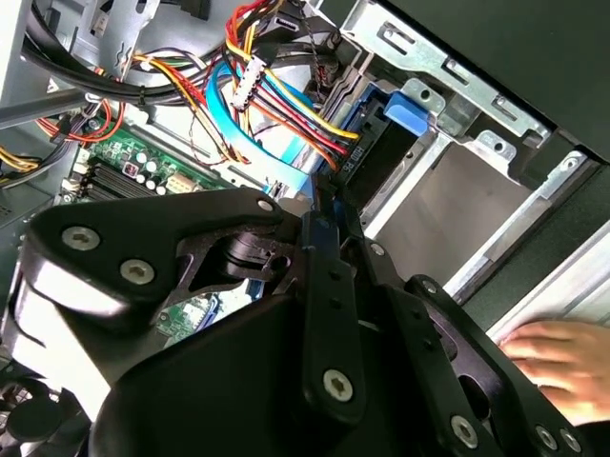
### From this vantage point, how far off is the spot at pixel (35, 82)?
Roughly 214 millimeters

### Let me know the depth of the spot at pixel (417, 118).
Roughly 138 millimeters

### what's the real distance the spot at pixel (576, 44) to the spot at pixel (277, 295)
Roughly 120 millimeters

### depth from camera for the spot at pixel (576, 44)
Roughly 117 millimeters

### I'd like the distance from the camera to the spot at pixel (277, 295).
Roughly 92 millimeters

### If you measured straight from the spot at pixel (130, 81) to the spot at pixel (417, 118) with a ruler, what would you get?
Roughly 225 millimeters

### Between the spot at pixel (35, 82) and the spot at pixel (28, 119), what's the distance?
Roughly 22 millimeters

